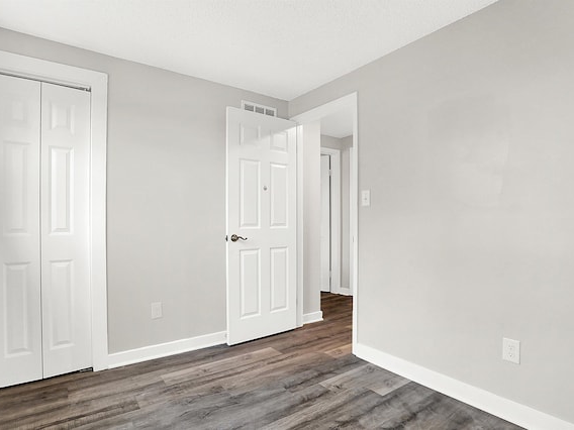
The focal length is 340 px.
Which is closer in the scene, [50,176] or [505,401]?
[505,401]

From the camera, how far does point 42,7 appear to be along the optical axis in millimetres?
1986

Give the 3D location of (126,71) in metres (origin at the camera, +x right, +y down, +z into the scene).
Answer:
(-1.27, -1.14, 2.64)

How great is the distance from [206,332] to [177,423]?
1.19m

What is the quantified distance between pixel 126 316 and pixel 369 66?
2.77m

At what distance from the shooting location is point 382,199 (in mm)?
2629

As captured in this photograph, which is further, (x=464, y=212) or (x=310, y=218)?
(x=310, y=218)

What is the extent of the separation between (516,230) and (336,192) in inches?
138

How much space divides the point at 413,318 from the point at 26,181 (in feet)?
9.34

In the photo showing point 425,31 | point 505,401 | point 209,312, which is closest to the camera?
point 505,401

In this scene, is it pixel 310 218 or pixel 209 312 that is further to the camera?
pixel 310 218

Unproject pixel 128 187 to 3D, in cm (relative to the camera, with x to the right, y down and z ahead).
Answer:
(-125, -22, 263)

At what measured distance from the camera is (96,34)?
2.28m

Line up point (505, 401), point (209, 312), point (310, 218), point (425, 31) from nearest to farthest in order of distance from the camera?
point (505, 401) < point (425, 31) < point (209, 312) < point (310, 218)

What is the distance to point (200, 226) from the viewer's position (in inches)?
117

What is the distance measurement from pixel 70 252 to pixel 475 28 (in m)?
3.09

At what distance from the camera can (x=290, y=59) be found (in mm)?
2672

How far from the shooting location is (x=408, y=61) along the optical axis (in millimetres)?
2471

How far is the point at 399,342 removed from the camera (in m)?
2.51

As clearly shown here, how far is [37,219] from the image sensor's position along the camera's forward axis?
90.6 inches

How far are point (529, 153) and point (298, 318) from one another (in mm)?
2493

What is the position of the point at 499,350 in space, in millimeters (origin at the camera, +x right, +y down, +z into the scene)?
(1222, 782, 1981)

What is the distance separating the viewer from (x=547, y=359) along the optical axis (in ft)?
5.91
